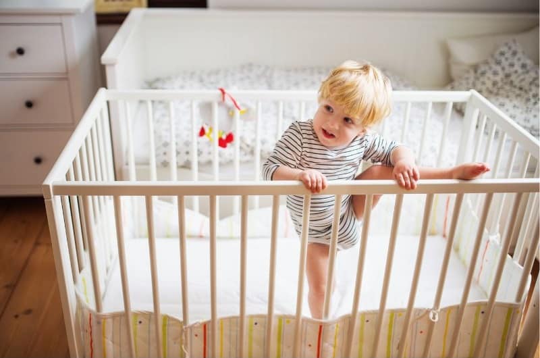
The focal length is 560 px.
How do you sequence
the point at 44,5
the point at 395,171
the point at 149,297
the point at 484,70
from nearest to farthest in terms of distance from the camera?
the point at 395,171 < the point at 149,297 < the point at 44,5 < the point at 484,70

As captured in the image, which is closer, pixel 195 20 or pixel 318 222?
pixel 318 222

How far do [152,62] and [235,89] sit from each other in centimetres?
102

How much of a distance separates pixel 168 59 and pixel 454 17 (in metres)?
1.36

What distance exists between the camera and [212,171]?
195cm

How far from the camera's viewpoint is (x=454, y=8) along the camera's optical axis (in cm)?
273

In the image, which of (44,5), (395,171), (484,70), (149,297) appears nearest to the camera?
(395,171)

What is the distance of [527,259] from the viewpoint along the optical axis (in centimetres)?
137

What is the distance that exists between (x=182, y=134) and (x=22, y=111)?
655mm

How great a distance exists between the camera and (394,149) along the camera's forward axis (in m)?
1.43

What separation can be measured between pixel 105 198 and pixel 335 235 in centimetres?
82

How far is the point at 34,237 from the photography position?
7.32 feet

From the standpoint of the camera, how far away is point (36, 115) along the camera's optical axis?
2186 millimetres

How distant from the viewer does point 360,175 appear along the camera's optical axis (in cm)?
152

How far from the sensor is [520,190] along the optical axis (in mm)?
1246

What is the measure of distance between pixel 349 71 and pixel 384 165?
12.0 inches

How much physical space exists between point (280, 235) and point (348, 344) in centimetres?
57

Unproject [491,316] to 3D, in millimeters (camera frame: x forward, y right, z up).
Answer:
(1484, 586, -364)

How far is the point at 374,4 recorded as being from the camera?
106 inches

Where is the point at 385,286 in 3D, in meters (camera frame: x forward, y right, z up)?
(1.33, 0.27, -0.25)

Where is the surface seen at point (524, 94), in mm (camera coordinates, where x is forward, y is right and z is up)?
(2393, 1089, 359)

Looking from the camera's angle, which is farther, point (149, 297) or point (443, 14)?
point (443, 14)
